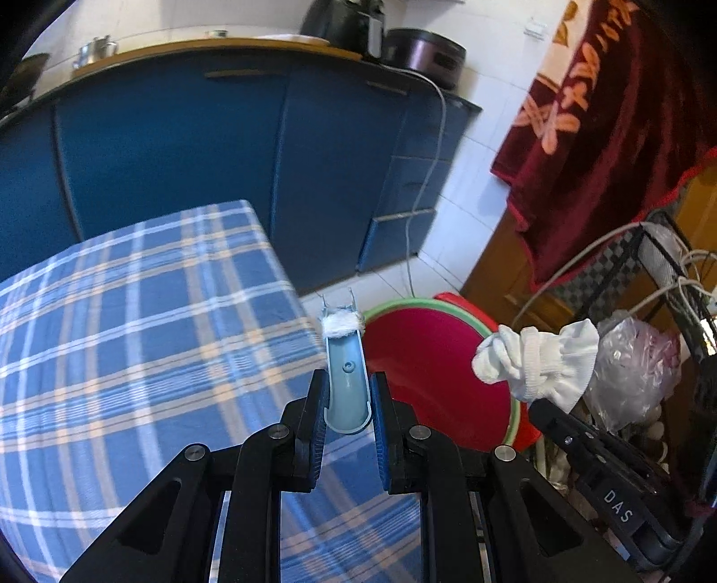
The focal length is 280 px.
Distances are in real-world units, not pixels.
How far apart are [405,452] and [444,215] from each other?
1.202 metres

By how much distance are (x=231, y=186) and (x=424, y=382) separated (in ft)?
1.807

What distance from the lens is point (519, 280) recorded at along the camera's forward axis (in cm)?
85.3

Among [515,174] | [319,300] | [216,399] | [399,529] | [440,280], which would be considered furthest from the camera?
[440,280]

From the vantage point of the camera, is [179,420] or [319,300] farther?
[319,300]

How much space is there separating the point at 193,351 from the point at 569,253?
2.976ft

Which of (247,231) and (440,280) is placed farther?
(440,280)

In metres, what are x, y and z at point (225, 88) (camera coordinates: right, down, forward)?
(-0.231, -0.397, 0.345)

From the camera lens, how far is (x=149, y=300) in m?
0.205

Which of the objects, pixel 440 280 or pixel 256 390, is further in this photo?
pixel 440 280

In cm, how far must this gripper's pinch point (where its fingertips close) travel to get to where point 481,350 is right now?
8.1

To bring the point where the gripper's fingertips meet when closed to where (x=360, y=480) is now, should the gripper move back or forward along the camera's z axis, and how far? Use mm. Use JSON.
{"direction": "forward", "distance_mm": 23}

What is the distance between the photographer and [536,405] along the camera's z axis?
142 mm

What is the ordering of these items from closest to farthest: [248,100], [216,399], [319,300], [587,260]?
[216,399], [248,100], [587,260], [319,300]

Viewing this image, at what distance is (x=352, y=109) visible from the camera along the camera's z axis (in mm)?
549

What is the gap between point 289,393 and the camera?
18.5 centimetres

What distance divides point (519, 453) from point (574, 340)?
0.109 metres

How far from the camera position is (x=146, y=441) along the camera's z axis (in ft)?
0.431

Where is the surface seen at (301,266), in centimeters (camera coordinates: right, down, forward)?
(-16.1, -12.8, 85.6)

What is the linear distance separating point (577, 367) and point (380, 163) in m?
0.779

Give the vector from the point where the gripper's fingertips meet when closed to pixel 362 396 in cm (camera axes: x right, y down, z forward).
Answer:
(0.4, 0.4, -1.5)

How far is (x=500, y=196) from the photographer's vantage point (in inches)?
35.20

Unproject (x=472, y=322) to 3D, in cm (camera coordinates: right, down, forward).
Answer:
(17.0, 2.2, 36.6)

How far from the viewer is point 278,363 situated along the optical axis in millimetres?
198

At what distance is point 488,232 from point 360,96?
0.740m

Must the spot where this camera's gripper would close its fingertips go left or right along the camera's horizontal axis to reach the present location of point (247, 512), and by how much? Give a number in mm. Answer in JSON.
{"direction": "left", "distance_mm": 23}

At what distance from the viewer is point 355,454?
165mm
